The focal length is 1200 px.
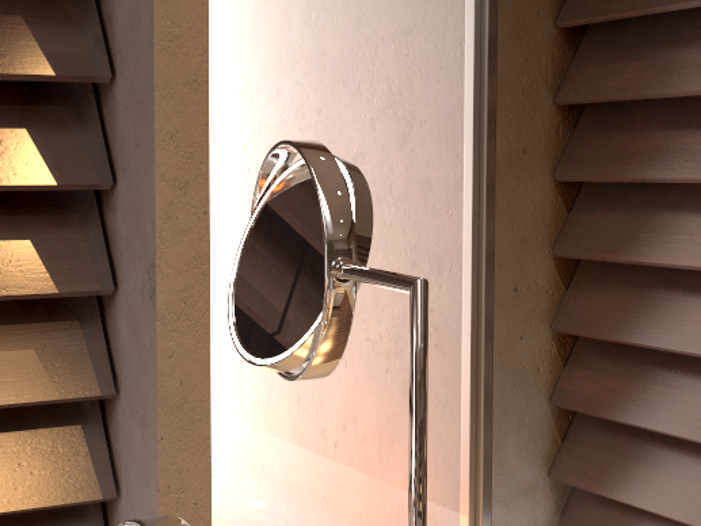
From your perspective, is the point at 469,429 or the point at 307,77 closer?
the point at 307,77

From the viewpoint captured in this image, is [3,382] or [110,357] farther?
[110,357]

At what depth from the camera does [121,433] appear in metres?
2.15

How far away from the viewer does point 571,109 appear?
10.1ft

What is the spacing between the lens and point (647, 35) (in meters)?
2.89

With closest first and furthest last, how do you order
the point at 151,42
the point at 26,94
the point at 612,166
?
the point at 151,42 → the point at 26,94 → the point at 612,166

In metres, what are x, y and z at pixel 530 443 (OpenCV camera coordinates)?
(0.45, 0.46, 3.10)

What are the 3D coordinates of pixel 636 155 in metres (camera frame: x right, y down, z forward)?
(0.66, -0.25, 2.86)

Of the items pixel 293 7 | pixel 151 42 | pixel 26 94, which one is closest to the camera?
pixel 151 42

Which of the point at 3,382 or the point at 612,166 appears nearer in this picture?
the point at 3,382

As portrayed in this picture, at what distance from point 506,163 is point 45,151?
1298mm

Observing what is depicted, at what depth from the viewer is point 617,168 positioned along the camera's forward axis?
289cm

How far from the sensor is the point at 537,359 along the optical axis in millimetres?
3090

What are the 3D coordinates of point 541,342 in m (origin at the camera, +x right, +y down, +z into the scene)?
(0.48, 0.20, 3.09)

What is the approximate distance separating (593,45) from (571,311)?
2.16 ft

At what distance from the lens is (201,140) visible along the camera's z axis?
2.01 m

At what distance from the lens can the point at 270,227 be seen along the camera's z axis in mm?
958

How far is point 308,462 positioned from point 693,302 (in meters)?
0.94

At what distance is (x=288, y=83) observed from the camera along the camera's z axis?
269cm

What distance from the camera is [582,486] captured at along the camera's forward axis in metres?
3.02

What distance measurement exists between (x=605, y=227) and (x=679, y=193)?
0.21m

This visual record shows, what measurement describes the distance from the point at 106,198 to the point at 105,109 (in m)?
0.16

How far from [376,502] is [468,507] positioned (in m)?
0.28
